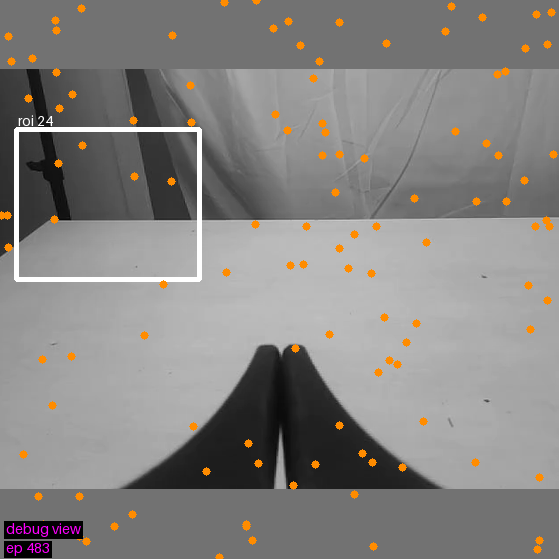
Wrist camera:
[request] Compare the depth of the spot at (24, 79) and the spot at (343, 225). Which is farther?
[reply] The spot at (24, 79).
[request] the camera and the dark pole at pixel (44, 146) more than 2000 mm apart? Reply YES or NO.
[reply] NO.
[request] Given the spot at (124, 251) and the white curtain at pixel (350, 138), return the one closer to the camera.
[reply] The spot at (124, 251).
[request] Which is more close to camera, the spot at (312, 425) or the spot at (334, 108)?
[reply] The spot at (312, 425).
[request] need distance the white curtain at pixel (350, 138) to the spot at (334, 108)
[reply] 58 mm.
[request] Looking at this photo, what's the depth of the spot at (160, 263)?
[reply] 566 mm.
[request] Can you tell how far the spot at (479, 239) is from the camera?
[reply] 598 mm.
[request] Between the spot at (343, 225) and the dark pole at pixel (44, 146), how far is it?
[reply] 506 mm.
